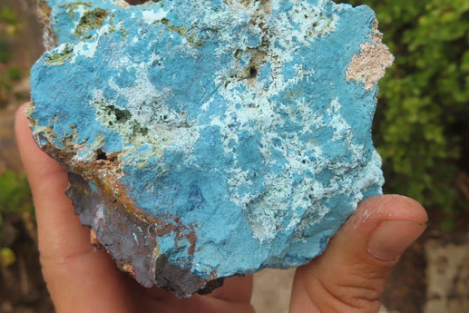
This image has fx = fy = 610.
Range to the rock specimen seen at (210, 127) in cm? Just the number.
14.7
